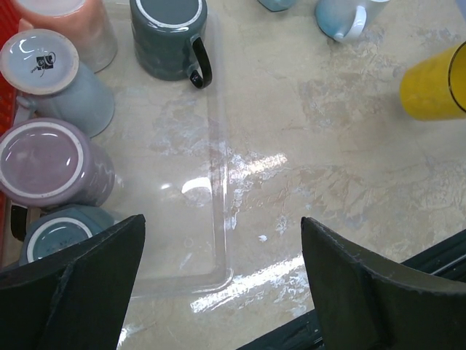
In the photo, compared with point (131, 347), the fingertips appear higher.
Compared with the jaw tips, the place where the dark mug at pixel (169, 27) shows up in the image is higher.
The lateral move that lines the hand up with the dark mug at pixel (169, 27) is 6.3 cm to the left.
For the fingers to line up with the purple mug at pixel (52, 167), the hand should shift 15.5 cm to the left.
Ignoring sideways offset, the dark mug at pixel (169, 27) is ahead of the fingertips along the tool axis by 23.7 cm.
